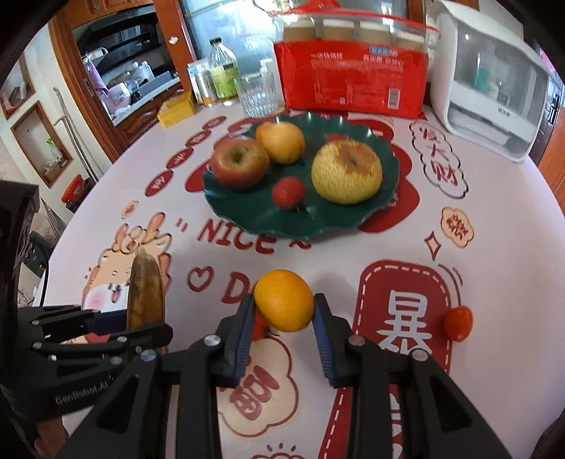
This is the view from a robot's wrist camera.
Does reaching the apple with the camera take a longer move than reaching the banana?
yes
If a radar at the camera scanned the scene, which of the banana or the apple would give the longer echo delay?
the apple
If some code reports x(the red berry) > x(the banana) for this photo, which way across the image, left or right, does its x-axis run?
right
Suppose a detector swapped the horizontal pixel positions of the yellow fruit at (282, 141) and the banana, with x growing rightward. Would the x-value it gives the banana be too small or too large?
too large
Splitting the picture with one vertical line so the apple and the pear land on different sides, which side gets the apple: right or left?
left
